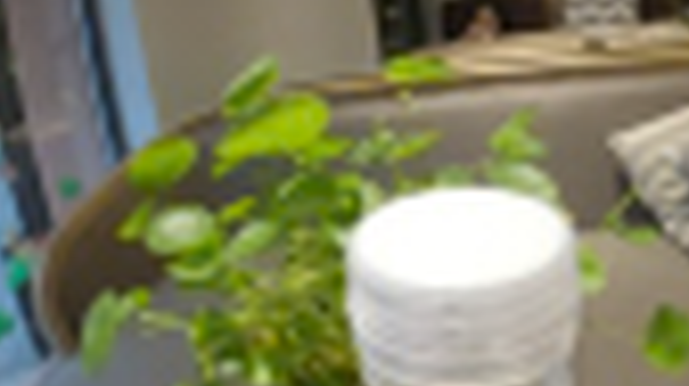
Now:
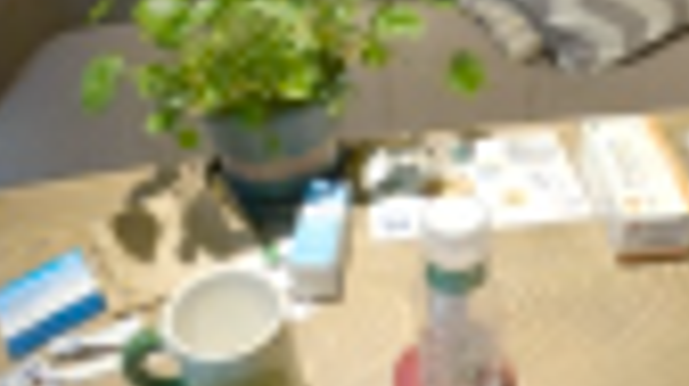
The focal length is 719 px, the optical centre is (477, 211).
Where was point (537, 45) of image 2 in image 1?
out of view
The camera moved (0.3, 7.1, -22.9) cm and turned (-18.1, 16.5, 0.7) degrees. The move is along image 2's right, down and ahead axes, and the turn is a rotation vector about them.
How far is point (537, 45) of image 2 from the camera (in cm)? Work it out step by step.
In image 1: out of view, so can't triangulate
Depth: about 140.5 cm
